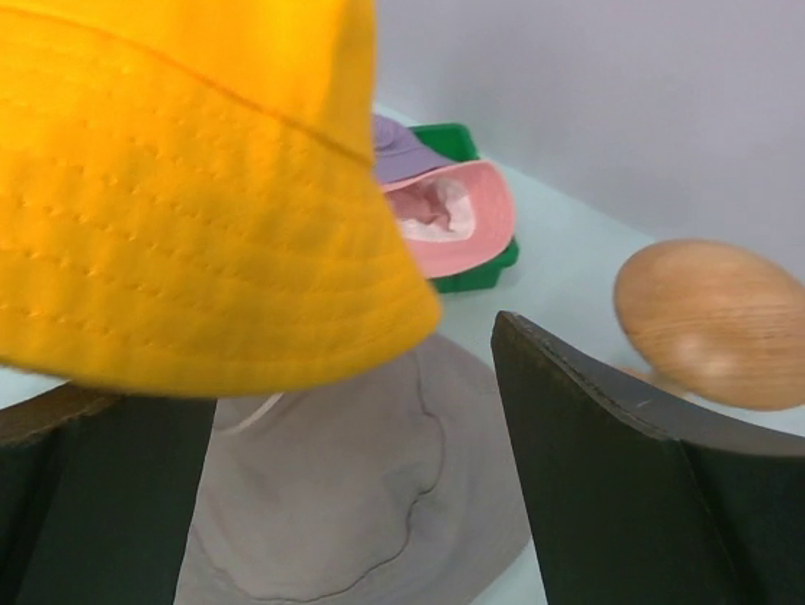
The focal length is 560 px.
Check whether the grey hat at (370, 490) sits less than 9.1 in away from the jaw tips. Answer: yes
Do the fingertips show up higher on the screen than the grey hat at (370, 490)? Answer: yes
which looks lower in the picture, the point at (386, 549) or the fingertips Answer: the point at (386, 549)
